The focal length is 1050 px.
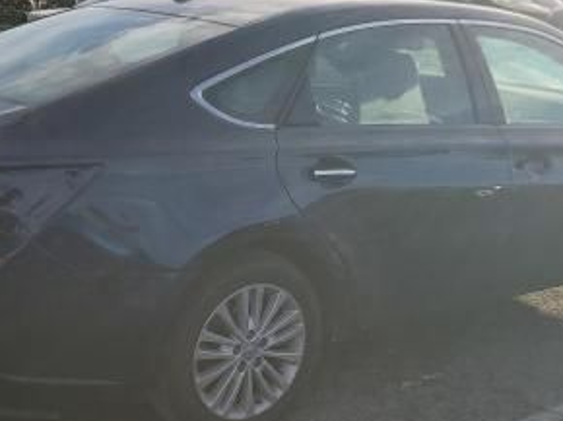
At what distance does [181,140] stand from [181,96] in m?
0.17

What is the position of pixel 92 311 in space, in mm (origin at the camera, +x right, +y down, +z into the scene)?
(-594, 317, 3278)

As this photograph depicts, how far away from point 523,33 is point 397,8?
2.47 ft

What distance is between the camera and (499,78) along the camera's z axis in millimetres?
4598

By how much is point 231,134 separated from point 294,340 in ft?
2.68

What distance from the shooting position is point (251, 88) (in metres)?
3.75

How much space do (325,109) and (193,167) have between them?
26.9 inches

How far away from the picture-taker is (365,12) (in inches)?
167

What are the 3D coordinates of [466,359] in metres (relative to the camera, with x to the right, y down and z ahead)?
(0.86, 0.69, 4.87)

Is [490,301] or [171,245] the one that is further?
[490,301]

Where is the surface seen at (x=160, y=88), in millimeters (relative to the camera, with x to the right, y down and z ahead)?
(-404, -406, 3517)

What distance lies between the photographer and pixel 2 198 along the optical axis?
3.12 metres

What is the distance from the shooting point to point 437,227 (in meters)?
4.24

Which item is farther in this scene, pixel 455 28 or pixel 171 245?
pixel 455 28

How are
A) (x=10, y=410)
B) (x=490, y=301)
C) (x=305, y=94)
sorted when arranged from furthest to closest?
(x=490, y=301), (x=305, y=94), (x=10, y=410)

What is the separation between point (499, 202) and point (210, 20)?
1436mm

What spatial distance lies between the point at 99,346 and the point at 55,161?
61cm

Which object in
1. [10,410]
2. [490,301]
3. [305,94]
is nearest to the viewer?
[10,410]

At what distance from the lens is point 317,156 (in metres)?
3.82

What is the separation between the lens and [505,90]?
15.1 ft

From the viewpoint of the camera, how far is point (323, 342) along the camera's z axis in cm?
400

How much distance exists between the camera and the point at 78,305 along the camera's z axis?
325 centimetres

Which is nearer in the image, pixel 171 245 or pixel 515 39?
pixel 171 245
